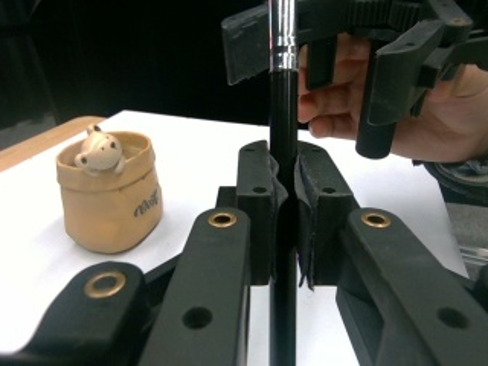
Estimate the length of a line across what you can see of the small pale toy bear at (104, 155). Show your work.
Actual span ≈ 3.1 cm
Edges: (83, 145), (124, 165)
Span in the image = √((124 − 83)² + (165 − 145)²) = 46 px
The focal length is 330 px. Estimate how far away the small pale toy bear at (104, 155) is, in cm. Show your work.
Distance from the camera = focal length × actual span / span in the image = 330 × 3.1 / 46 = 22.2 cm
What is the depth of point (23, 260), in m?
0.272
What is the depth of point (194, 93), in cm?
102.6
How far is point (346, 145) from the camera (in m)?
0.478
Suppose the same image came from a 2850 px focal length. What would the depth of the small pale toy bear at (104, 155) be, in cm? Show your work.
Distance from the camera = focal length × actual span / span in the image = 2850 × 3.1 / 46 = 192.1 cm
